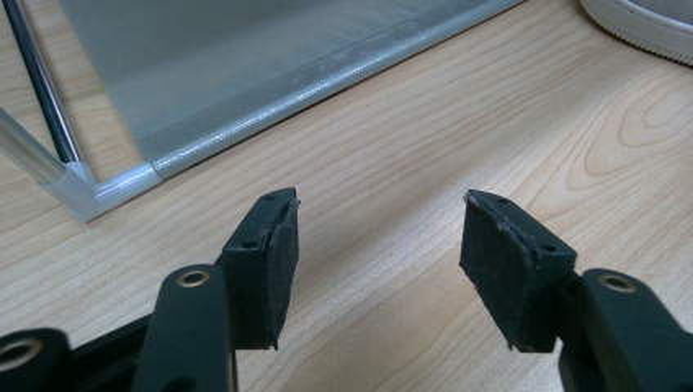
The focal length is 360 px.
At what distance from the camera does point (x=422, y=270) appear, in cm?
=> 13.9 cm or so.
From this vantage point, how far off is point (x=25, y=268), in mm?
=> The depth is 138 mm.
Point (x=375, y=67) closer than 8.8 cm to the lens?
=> Nope
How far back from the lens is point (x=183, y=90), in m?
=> I'd say 0.191 m.
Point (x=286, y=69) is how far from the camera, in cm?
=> That's 20.0 cm.
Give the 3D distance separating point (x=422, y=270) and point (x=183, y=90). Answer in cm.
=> Around 15.5 cm.
